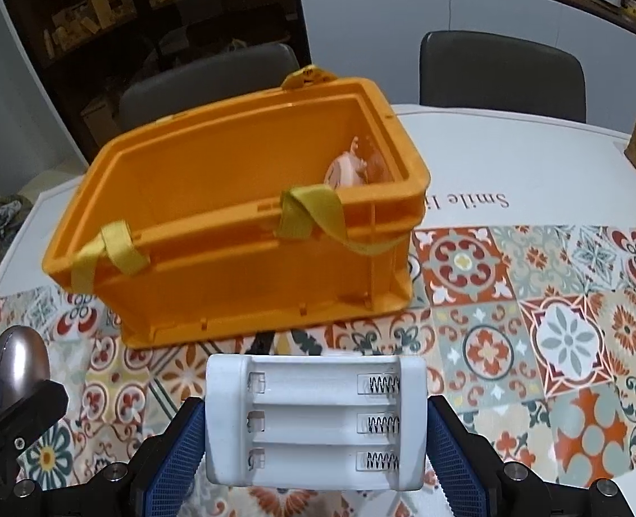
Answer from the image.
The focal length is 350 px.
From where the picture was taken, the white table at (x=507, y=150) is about 463 millimetres away.
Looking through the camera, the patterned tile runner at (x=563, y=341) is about 268 millimetres away.
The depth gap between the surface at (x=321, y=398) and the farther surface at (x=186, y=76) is 471 millimetres.
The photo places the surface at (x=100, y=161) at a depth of 305 millimetres.
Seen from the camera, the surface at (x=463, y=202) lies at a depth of 396 millimetres.
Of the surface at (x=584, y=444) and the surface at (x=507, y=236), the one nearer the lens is the surface at (x=584, y=444).
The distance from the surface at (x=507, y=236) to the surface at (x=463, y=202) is 70 millimetres.
